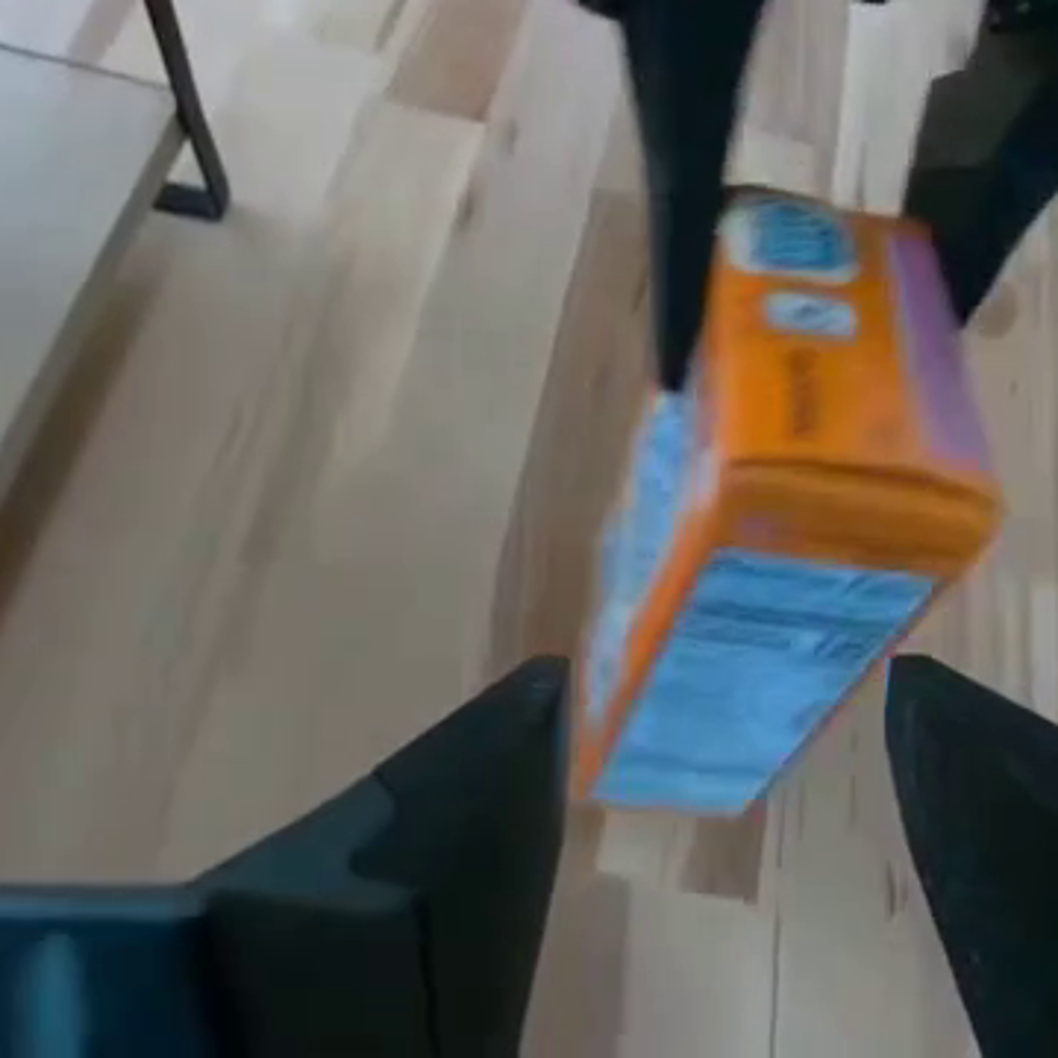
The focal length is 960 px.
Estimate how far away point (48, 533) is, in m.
0.264
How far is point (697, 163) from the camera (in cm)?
16.0
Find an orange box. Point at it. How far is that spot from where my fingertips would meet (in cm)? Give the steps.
Where the fingertips would meet: at (744, 704), depth: about 11.0 cm
Orange box: at (809, 509), depth: about 13.6 cm
Ahead = object depth - fingertip depth = 13.6 - 11.0 = 2.6 cm
Right of the fingertips: about 1.2 cm
Down from the fingertips: about -2.3 cm
Straight-line distance = sqrt(ahead^2 + right^2 + down^2) = sqrt(2.6^2 + 1.2^2 + (-2.3)^2) = 3.7 cm
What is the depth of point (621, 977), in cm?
24.2
